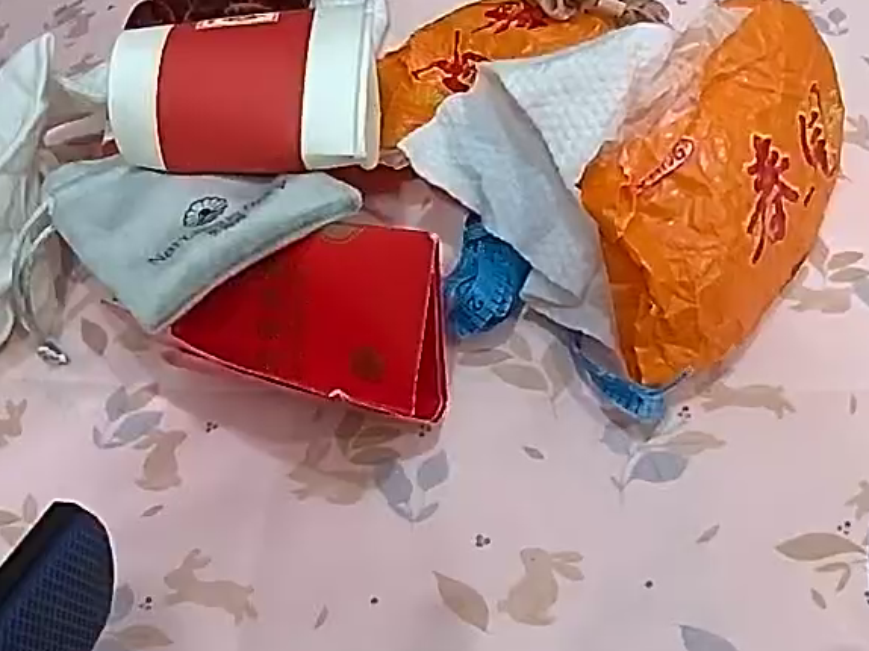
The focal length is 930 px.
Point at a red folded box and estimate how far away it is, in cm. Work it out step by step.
Location: (332, 329)
Edges: (300, 393), (348, 222)
Size in pixels = √((348 - 300)² + (393 - 222)²) = 178 px
Real size ≈ 5.0 cm
Depth = focal length · real size / size in pixels = 930 · 5.0 / 178 = 26.1 cm
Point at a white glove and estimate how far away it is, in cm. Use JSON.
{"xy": [6, 185], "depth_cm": 27.8}
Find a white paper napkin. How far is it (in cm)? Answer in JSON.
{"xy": [559, 132], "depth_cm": 27.7}
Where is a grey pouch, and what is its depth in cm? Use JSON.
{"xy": [196, 238], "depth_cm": 25.4}
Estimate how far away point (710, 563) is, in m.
0.232
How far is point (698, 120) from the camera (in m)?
0.252
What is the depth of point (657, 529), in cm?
24.1
